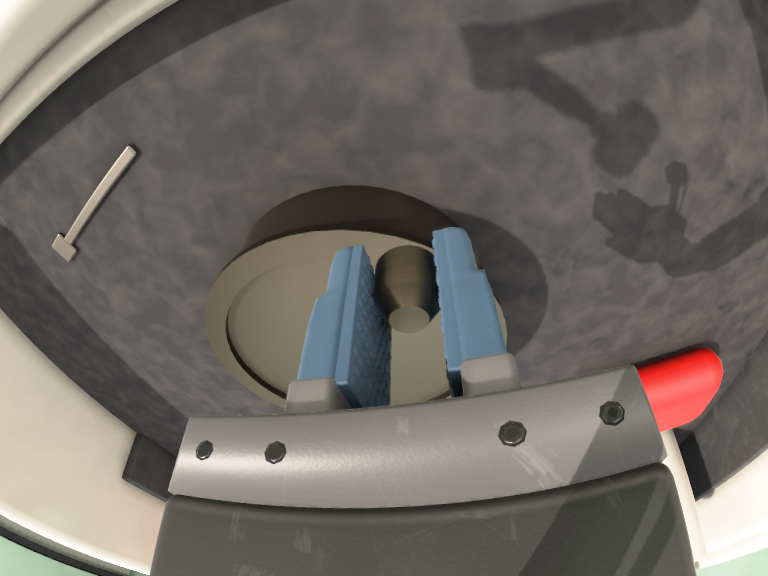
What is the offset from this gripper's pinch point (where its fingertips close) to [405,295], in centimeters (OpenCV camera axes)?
(-0.3, 0.5, -2.2)

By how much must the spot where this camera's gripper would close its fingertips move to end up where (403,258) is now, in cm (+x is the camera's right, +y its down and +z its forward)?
(-0.3, -0.6, -1.5)

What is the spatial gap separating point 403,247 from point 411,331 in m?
0.03

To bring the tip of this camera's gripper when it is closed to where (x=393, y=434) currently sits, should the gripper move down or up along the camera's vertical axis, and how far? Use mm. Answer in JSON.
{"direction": "down", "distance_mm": 28}

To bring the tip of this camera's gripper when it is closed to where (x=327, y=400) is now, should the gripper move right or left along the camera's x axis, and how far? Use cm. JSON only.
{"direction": "left", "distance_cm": 2.1}

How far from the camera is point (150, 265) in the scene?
48.7cm

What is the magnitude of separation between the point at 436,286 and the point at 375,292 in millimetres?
19

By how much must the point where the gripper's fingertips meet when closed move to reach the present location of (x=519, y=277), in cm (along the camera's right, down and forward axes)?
(17.1, -1.1, 35.6)

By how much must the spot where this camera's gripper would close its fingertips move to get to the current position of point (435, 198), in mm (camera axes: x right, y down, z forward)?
(48, -96, 280)

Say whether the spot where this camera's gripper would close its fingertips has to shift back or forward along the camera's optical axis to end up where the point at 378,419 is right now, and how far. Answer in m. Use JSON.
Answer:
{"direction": "back", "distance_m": 0.065}

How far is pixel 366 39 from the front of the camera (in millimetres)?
294

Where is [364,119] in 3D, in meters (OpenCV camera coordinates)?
(-0.019, -0.165, 0.350)

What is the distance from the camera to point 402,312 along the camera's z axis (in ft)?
0.36

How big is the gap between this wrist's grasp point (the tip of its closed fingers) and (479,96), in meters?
0.28

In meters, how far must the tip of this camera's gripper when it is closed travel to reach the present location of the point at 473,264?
0.03

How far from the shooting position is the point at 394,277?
11.2 centimetres

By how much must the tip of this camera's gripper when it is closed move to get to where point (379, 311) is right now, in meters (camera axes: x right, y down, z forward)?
(-0.010, 0.010, -0.013)

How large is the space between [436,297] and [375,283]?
0.02m

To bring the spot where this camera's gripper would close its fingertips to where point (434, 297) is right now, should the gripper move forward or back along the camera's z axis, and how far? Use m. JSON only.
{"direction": "back", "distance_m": 0.019}

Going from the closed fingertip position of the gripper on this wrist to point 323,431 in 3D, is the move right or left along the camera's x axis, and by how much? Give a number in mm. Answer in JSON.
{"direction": "left", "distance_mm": 20}
